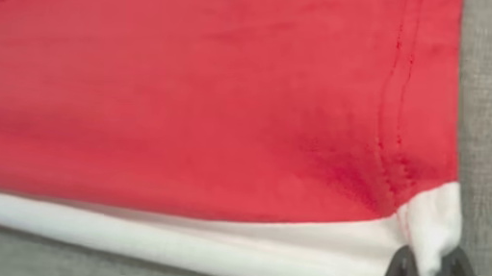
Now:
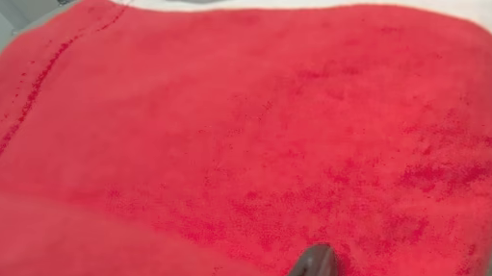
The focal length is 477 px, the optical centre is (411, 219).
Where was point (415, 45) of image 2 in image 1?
out of view
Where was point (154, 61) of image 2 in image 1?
out of view
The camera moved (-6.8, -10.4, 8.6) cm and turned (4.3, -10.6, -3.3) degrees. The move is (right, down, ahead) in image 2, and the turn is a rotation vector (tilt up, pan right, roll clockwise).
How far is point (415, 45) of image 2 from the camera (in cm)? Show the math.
In image 1: out of view, so can't triangulate
Estimated depth ~ 12.8 cm
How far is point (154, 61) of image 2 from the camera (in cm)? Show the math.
In image 1: out of view, so can't triangulate
Estimated depth ~ 15.4 cm
